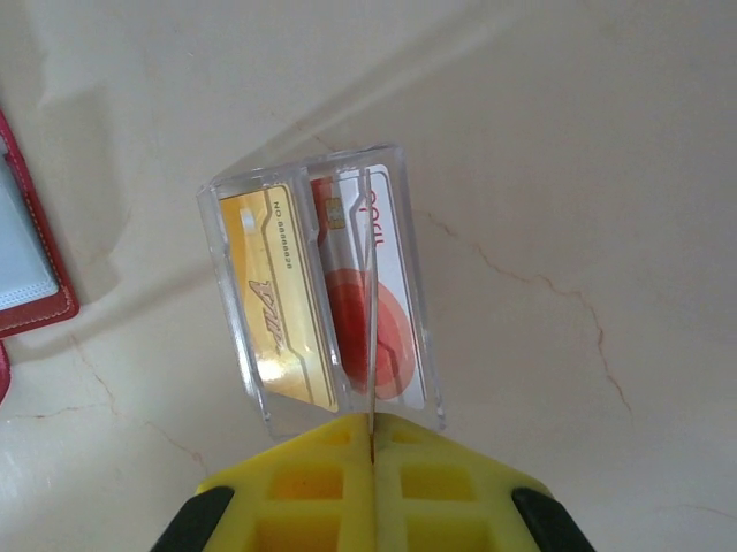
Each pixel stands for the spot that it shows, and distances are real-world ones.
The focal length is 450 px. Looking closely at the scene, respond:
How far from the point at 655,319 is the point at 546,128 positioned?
11.4 cm

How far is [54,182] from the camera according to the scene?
19.8cm

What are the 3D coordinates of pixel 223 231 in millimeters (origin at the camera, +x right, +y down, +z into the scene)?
(-65, -20, 206)

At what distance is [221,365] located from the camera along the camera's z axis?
0.714 ft

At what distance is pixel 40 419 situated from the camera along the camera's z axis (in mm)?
216

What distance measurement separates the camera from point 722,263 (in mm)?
228

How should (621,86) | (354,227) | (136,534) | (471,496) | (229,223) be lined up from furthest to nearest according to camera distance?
(136,534) → (621,86) → (229,223) → (354,227) → (471,496)

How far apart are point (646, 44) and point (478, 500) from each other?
0.230 metres

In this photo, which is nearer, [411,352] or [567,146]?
[411,352]

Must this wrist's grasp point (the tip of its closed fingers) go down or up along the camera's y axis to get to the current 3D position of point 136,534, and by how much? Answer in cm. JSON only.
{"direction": "down", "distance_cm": 9.9}

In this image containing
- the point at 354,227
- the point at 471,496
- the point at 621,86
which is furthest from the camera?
the point at 621,86

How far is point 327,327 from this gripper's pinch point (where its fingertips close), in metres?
0.077

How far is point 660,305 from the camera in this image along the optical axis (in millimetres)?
229

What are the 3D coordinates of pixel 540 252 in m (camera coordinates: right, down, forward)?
(0.085, -0.011, 0.219)

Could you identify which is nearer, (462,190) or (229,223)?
(229,223)

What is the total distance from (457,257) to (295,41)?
0.396 feet

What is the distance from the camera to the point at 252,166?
20.3 centimetres

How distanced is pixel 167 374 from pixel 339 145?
0.136m

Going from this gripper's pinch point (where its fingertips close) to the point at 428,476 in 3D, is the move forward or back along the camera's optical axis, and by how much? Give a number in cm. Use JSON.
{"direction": "back", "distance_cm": 2.3}

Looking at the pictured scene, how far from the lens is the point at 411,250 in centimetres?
21.2

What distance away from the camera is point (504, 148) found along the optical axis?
20.9 centimetres

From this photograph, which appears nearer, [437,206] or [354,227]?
[354,227]

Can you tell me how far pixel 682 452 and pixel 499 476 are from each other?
0.808ft

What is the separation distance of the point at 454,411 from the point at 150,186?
7.13 inches

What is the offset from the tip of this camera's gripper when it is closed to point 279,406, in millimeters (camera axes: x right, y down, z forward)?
(-44, 31, 129)

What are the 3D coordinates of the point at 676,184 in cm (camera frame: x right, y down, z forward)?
(15.2, -4.5, 21.9)

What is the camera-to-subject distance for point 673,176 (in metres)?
0.218
